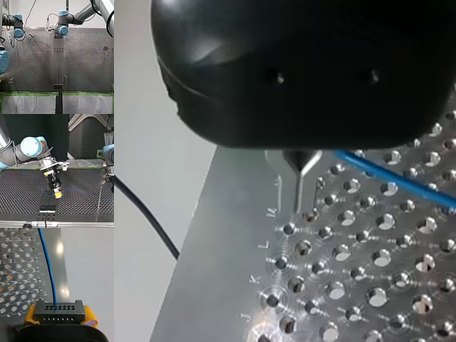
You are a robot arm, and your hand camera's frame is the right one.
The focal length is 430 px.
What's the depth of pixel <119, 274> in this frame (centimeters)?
about 25.7 centimeters
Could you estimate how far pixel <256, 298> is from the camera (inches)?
about 8.8 inches
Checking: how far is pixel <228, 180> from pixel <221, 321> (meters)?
about 0.086 meters
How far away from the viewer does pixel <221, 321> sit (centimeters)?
about 22.0 centimeters
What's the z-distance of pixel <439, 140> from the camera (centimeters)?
about 24.8 centimeters
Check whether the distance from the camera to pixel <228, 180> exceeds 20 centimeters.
yes
